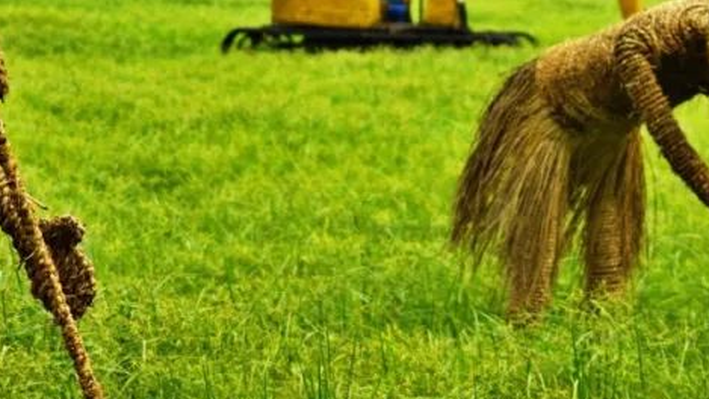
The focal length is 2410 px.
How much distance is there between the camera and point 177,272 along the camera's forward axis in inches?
370

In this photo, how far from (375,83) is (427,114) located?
1943mm

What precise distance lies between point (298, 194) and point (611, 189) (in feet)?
12.0

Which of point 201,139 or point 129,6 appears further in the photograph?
point 129,6

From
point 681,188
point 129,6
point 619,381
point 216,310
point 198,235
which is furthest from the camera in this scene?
point 129,6

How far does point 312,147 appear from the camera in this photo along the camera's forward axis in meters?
13.8

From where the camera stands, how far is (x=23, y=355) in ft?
24.3

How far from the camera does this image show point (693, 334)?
8.06 m

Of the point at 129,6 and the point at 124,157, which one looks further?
the point at 129,6

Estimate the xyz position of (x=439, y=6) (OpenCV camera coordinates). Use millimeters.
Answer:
(778, -1772, 22146)

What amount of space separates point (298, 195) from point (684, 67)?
4.40 meters

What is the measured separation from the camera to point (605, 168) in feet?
27.9

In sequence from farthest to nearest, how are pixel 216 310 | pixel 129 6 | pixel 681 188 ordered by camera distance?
pixel 129 6 > pixel 681 188 > pixel 216 310

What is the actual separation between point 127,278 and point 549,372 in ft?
7.71

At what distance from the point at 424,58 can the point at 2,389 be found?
13.5 meters

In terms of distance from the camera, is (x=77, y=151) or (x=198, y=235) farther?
(x=77, y=151)

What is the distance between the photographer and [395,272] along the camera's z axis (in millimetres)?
9492

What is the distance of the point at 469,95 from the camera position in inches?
670

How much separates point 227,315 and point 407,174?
4.55m

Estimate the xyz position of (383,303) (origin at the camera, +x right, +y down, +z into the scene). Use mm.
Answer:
(106, 380, 8870)

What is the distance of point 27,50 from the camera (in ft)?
65.1

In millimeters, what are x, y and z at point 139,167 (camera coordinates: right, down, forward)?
(-1159, -176, 13035)

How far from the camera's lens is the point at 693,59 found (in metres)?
7.68
